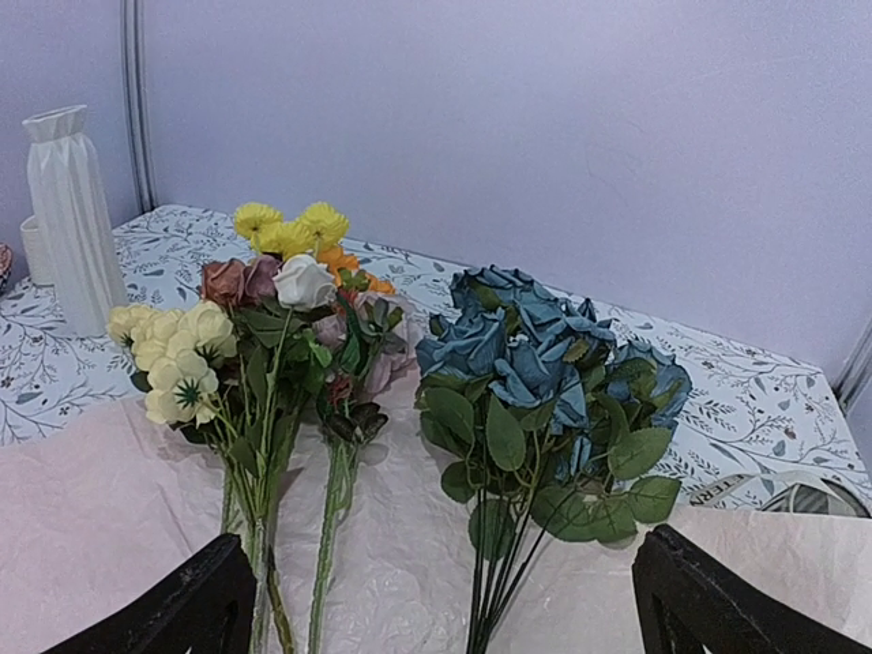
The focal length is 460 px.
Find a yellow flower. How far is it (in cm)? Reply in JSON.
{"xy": [322, 218], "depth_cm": 50.7}
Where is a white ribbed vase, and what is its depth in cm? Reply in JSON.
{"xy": [64, 180], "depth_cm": 32.0}
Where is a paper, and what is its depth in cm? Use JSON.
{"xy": [113, 500], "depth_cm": 25.9}
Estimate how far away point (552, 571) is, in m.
0.264
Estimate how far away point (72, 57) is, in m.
0.495
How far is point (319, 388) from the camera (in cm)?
33.0
